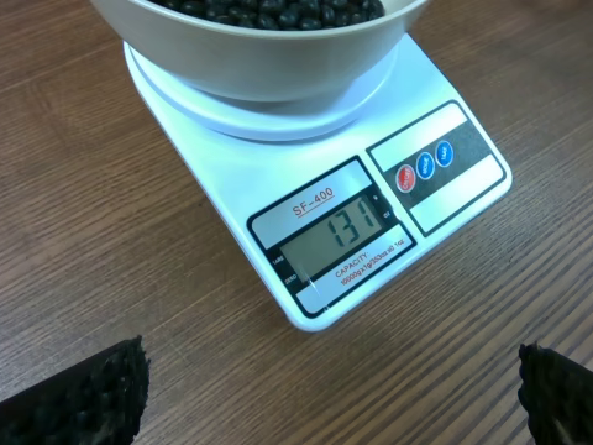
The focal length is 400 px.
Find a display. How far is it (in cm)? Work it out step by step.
Pixel: (349, 226)
Endpoints: (291, 265), (371, 210)
Span in pixels = √((371 - 291)² + (265 - 210)²) = 97 px
Physical span ≈ 4.9 cm
Depth = focal length × physical span / span in pixels = 400 × 4.9 / 97 = 20.2 cm
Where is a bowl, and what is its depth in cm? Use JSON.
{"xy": [245, 63], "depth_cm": 13.6}
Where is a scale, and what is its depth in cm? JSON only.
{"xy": [346, 174], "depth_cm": 20.5}
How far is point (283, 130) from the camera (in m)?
0.19
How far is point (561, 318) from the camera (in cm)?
23.0
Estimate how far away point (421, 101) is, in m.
0.23
